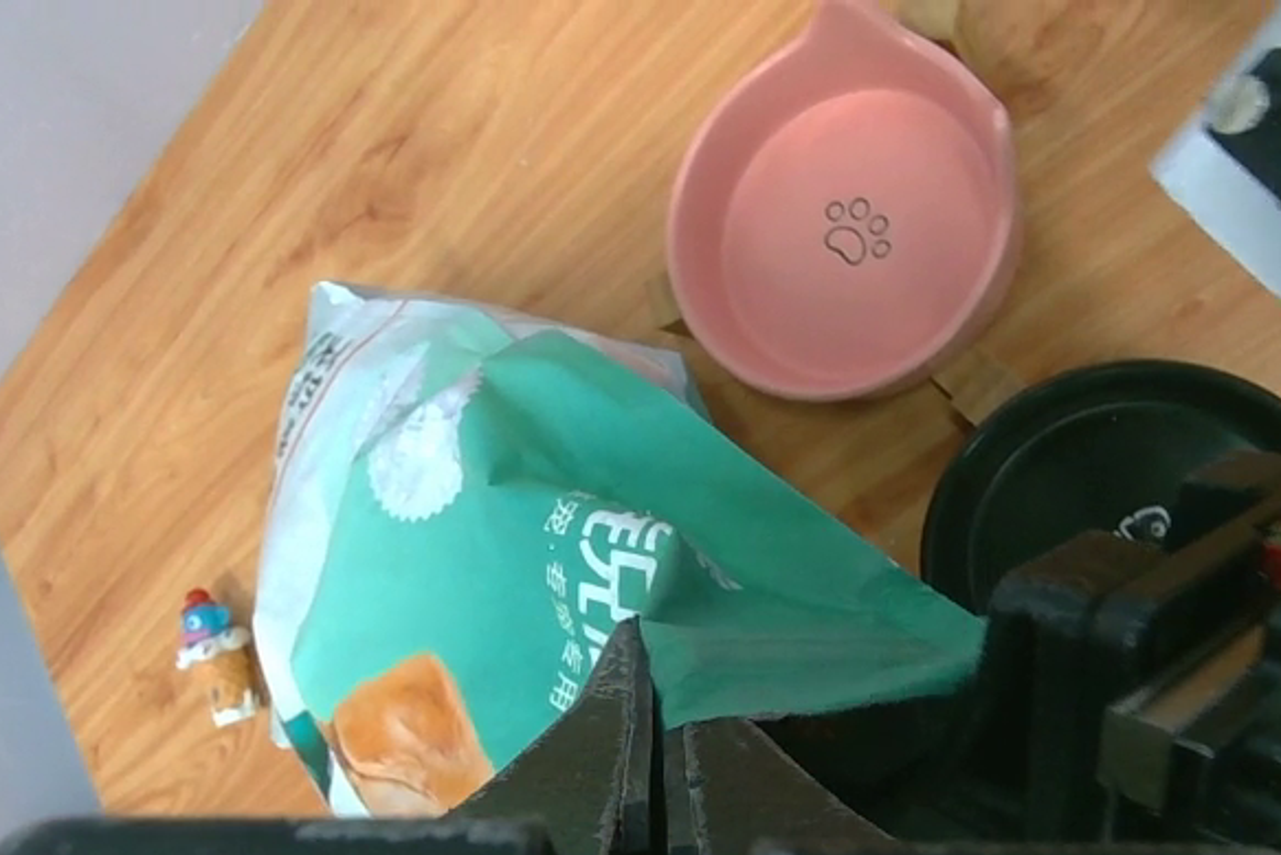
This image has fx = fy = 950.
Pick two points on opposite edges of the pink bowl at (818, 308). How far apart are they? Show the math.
True span ≈ 12.5 cm
Edge pixels: (713, 354), (978, 82)
Span in the image = √((978 − 713)² + (354 − 82)²) = 380 px
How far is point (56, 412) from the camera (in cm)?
65.0
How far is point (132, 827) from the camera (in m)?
0.034
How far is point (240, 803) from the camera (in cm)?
57.3
